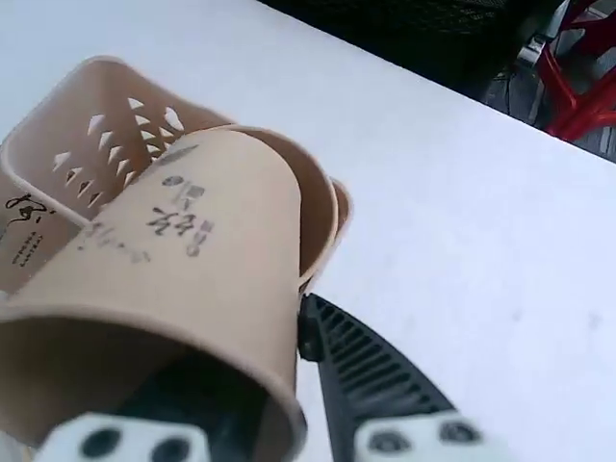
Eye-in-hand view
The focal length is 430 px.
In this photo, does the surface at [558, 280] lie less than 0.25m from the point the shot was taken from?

no

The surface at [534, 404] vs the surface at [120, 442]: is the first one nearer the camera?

no

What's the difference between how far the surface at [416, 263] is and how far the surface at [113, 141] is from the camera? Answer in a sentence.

Relative to the camera, the surface at [416, 263] is deeper than the surface at [113, 141] by 0.126m.

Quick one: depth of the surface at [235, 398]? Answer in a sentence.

The surface at [235, 398] appears at a camera distance of 0.091m.

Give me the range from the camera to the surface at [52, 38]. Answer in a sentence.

The camera sees the surface at [52, 38] at a depth of 0.366m.

